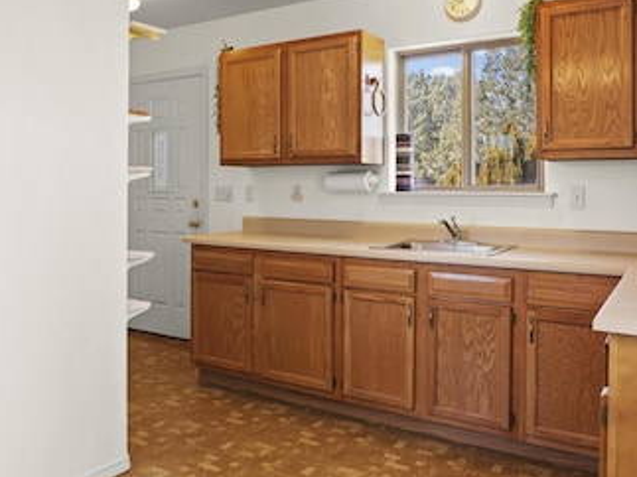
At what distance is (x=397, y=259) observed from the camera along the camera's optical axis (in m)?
3.13

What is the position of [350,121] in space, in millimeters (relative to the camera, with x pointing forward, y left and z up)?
(3562, -173, 657)

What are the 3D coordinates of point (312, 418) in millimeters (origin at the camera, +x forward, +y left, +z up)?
(3388, 34, -942)

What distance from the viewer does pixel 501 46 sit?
139 inches

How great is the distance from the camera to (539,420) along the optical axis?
9.17 ft

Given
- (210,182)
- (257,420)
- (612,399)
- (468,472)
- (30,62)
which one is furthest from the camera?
(210,182)

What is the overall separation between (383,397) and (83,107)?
76.3 inches

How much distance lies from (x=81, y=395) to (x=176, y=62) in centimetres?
302

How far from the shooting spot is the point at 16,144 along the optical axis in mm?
2245

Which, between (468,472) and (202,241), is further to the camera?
(202,241)

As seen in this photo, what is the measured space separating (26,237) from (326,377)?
1.70 m

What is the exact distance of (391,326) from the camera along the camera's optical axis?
3171 mm

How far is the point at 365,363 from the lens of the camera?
3258 millimetres

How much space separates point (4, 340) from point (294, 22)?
2.77m

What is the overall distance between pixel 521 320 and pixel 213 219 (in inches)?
99.3

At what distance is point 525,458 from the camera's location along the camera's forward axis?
115 inches

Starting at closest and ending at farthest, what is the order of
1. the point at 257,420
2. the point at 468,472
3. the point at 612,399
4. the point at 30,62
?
the point at 612,399, the point at 30,62, the point at 468,472, the point at 257,420

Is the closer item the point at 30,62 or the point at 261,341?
the point at 30,62

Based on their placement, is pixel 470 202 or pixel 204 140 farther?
pixel 204 140

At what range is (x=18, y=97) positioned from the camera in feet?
7.34

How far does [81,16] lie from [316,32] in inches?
75.2

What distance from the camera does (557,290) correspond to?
273cm

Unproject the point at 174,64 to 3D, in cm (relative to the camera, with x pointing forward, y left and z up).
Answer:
(484, 110, 134)
